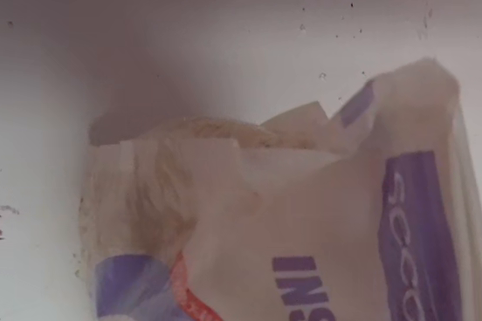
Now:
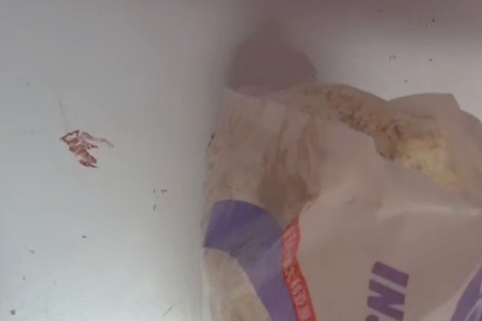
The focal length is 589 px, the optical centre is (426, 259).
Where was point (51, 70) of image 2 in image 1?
out of view
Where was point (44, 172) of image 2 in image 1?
out of view
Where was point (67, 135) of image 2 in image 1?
out of view
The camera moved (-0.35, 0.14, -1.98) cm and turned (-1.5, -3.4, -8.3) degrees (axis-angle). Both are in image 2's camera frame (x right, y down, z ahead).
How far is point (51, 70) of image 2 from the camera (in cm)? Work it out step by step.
Same point in image 1: out of view, so can't triangulate
Estimated depth ≈ 23.5 cm
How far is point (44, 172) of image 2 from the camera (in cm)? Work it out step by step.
Same point in image 1: out of view, so can't triangulate
Estimated depth ≈ 24.0 cm
